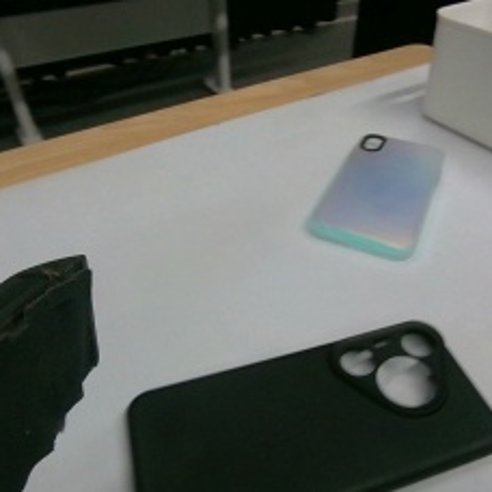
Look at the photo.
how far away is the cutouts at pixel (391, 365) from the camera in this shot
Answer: approximately 23.5 cm
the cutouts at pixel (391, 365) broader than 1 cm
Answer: yes
